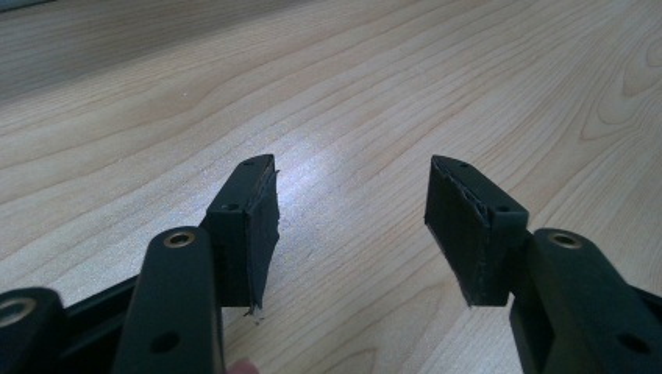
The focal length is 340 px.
the spot at pixel [391, 95] distance to camera: 0.18m
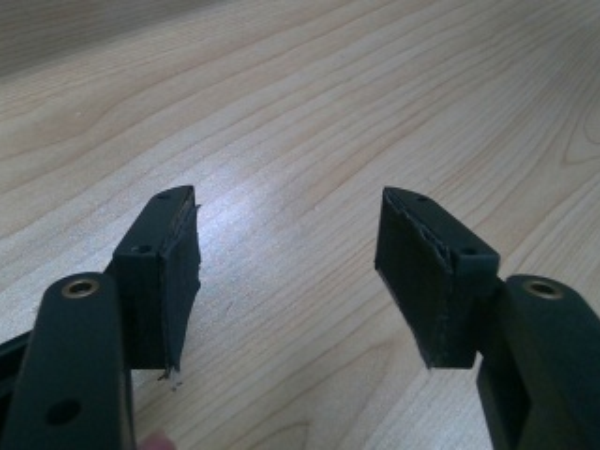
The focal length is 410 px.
the spot at pixel [179, 227] distance to camera: 0.09m
